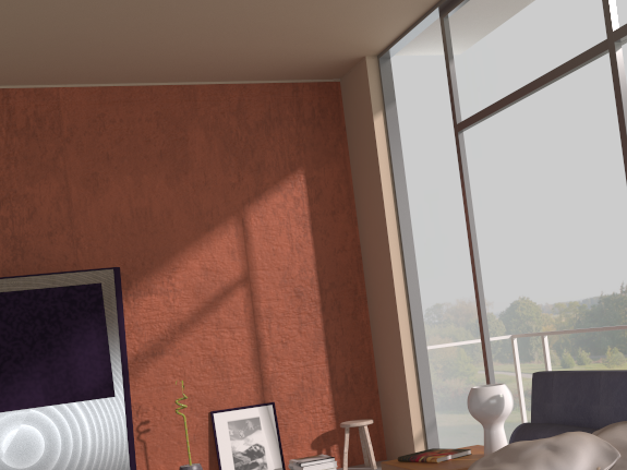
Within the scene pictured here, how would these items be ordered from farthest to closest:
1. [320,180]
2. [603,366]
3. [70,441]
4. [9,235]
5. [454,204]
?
[454,204]
[603,366]
[320,180]
[9,235]
[70,441]

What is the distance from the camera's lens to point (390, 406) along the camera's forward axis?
22.8 feet

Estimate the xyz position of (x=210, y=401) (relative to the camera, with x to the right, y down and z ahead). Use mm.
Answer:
(-715, 1169, 6804)

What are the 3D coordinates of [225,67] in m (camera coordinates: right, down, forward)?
(-0.60, -1.15, 6.80)

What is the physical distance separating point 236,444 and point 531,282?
17317 millimetres

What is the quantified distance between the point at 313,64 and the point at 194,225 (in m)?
1.41

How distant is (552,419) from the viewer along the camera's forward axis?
412 centimetres

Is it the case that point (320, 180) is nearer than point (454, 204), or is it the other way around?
point (320, 180)

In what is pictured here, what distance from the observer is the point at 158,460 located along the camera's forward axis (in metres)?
6.65

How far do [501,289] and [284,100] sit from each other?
16937 mm

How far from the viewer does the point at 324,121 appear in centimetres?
734

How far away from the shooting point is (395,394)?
6.85 m

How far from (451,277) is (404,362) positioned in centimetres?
1743

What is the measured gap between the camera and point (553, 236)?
22.9 metres

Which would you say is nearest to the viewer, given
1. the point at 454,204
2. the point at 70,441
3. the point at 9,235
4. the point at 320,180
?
the point at 70,441

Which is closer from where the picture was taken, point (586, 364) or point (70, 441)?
point (70, 441)

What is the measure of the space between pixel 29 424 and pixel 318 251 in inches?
92.7

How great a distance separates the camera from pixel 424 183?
24244 millimetres

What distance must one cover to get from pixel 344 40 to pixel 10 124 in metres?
2.29

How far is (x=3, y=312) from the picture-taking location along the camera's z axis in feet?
20.1

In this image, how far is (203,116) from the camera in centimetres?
708

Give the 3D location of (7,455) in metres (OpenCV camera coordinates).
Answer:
(-1.84, 1.33, 5.96)
